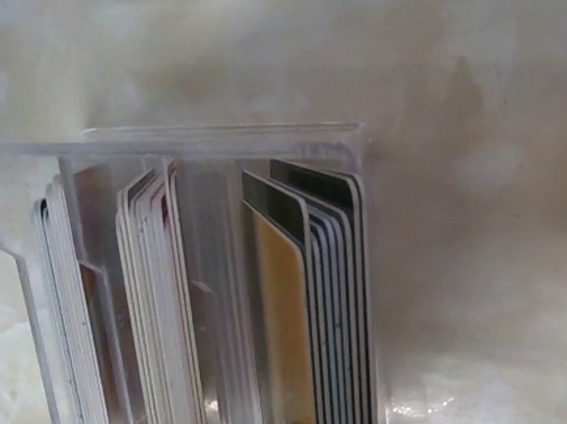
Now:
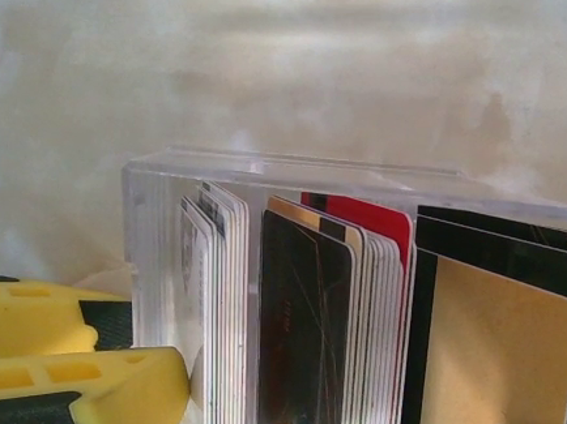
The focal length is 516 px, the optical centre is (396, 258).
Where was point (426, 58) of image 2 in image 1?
[378, 24]
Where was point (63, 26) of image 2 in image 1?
[36, 39]
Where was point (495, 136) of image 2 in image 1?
[466, 108]
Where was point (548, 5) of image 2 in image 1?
out of view
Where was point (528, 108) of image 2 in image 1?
[502, 71]
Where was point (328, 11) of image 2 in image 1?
out of view
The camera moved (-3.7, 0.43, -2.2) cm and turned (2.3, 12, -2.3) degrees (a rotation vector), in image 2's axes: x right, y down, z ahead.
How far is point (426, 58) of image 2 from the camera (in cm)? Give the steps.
Same point in image 1: (378, 24)
Lens distortion: small
With the camera's turn undone = (378, 24) rotated by (-2.3, -12, 2.3) degrees = (278, 40)
Parallax in x = 278 - 426 = -148 px
Pixels from centre = 278 - 396 = -118 px
Depth = (focal length · move right - pixels from centre · move ahead) / parallax = (516 · (-3.7) - (-118) · (-2.2)) / (-148) = (-1909.2 - 259.6) / (-148) = -2168.8 / (-148) = 14.7 cm
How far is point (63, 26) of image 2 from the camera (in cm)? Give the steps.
Same point in image 1: (36, 39)
Lens distortion: small
With the camera's turn undone = (36, 39) rotated by (-2.3, -12, 2.3) degrees = (-134, 4)
Parallax in x = -134 - 63 = -197 px
Pixels from centre = -134 - 396 = -530 px
Depth = (focal length · move right - pixels from centre · move ahead) / parallax = (516 · (-3.7) - (-530) · (-2.2)) / (-197) = (-1909.2 - 1166) / (-197) = -3075.2 / (-197) = 15.6 cm
